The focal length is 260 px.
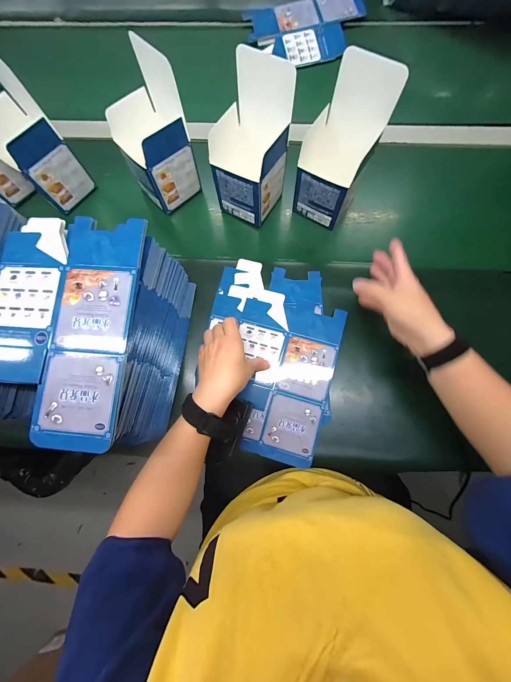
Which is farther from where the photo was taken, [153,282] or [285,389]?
[285,389]

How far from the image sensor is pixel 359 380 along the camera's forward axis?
0.399m

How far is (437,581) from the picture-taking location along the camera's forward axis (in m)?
0.185

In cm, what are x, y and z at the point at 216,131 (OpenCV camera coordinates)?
(-5.4, -28.6, 36.0)

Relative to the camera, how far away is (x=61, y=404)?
10.22 inches

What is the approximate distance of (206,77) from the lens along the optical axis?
0.605 metres

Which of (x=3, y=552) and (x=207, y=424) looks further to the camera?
(x=3, y=552)

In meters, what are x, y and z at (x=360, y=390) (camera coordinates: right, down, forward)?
(0.159, 0.075, 0.396)

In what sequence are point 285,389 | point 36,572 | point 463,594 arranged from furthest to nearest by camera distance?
1. point 36,572
2. point 285,389
3. point 463,594

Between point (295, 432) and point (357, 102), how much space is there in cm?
44.7

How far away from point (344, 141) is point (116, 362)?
0.426m

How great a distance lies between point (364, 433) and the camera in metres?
0.386

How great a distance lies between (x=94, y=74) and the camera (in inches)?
24.74

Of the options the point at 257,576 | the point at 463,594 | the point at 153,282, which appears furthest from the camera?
the point at 153,282

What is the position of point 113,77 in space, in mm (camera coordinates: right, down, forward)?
(-347, -643, 642)

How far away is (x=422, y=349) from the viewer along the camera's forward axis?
1.008ft

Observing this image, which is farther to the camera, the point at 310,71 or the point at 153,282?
the point at 310,71

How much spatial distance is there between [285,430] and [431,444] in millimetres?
219

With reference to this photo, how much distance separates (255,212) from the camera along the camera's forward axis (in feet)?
1.393

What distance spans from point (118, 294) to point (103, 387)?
0.096m

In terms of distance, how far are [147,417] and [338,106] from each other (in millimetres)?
493

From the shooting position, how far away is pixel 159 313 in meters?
0.353

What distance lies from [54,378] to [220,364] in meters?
0.171
